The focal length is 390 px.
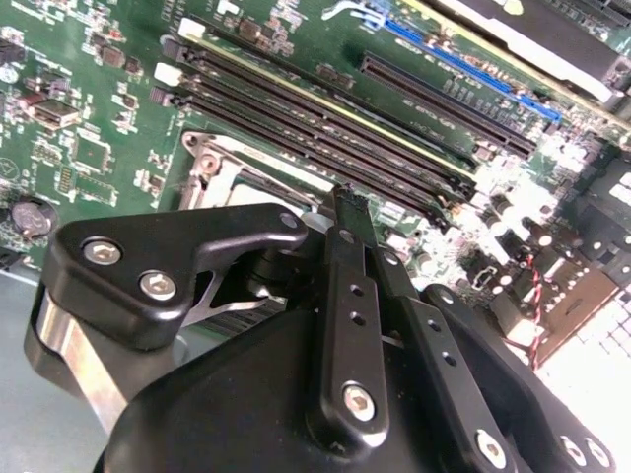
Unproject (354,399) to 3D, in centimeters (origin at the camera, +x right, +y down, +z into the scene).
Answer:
(0.7, 2.7, 6.4)

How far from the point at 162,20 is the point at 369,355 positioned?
167 millimetres

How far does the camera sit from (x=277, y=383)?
68 millimetres

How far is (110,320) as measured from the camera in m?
0.07

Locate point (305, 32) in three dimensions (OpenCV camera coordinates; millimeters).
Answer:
(-4, -87, 167)

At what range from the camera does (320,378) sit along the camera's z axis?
0.216ft

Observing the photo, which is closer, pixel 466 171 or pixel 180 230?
pixel 180 230

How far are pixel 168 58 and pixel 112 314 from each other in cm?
14.4

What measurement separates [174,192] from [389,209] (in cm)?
11.4

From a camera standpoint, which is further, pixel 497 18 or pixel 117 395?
pixel 497 18

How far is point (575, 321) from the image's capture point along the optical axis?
0.641ft

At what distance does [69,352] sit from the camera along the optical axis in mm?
72

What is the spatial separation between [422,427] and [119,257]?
0.214 ft

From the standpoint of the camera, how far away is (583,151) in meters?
0.19

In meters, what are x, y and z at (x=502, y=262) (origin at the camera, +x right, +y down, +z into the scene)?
(0.105, 0.016, 0.216)

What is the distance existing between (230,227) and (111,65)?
0.425 ft

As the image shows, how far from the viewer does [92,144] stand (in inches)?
7.66

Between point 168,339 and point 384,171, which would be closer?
point 168,339

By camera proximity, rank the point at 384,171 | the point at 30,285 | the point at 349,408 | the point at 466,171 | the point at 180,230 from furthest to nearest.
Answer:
the point at 30,285, the point at 384,171, the point at 466,171, the point at 180,230, the point at 349,408

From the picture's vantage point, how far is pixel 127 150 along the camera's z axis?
195 mm

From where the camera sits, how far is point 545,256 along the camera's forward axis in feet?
0.67

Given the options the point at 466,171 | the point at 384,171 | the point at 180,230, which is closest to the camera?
the point at 180,230

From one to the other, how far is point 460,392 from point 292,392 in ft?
0.11
